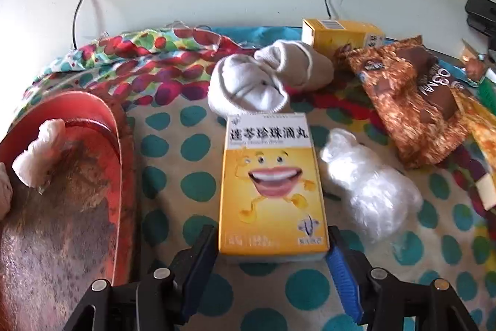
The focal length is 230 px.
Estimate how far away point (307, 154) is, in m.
0.12
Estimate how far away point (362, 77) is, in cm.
17.1
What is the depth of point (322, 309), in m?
0.10
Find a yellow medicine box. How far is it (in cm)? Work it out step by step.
Pixel: (272, 207)
Edges: (221, 188), (320, 186)
Size in pixels = sqrt((320 - 221)**2 + (188 - 186)**2) = 99 px
Actual size ~ 5.0 cm
Depth = focal length * actual size / size in pixels = 230 * 5.0 / 99 = 11.6 cm
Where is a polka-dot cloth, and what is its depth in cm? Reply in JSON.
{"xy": [270, 327], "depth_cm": 9.9}
